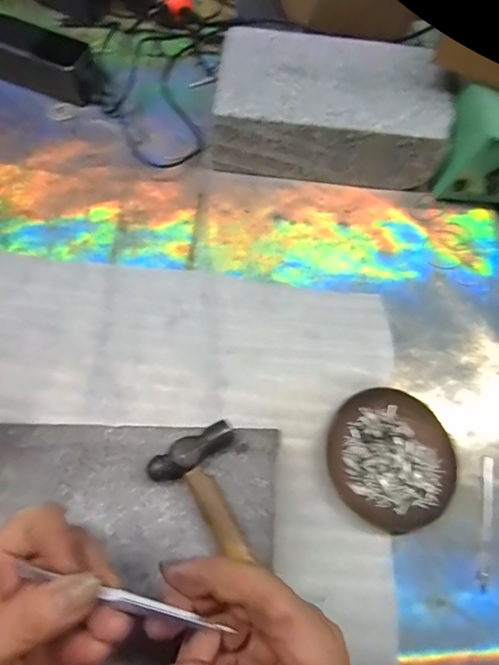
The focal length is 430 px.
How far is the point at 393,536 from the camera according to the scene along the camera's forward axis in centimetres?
35.5

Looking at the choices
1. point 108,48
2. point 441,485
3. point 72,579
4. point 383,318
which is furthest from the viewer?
point 108,48

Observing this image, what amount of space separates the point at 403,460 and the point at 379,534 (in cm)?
6.5

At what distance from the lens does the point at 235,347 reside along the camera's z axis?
408 mm

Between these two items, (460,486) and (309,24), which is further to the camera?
(309,24)

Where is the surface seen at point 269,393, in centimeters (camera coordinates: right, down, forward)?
(1.8, 5.6, 39.1)

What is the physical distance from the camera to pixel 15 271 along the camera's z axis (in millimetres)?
421

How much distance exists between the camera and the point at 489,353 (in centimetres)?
43.3

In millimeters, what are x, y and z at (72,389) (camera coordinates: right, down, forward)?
(-160, 51, 384)

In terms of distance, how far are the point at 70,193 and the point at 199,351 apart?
241mm

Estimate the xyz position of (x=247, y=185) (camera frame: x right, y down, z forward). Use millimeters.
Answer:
(-2, -173, 503)

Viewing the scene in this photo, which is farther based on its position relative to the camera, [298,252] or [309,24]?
[309,24]

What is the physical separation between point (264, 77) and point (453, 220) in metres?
0.267

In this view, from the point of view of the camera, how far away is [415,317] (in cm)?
44.6

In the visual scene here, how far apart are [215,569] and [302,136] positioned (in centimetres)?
41.3

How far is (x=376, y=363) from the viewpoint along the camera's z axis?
15.74 inches

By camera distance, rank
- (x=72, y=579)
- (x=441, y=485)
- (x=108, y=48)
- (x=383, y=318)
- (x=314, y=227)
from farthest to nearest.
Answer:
(x=108, y=48) > (x=314, y=227) > (x=383, y=318) > (x=441, y=485) > (x=72, y=579)

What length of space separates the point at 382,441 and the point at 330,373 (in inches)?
2.94

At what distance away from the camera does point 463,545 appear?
355 millimetres

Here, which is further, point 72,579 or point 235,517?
point 235,517

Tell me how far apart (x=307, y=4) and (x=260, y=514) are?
1.855 feet

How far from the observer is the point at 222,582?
0.187 metres

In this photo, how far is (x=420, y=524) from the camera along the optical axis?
13.98 inches
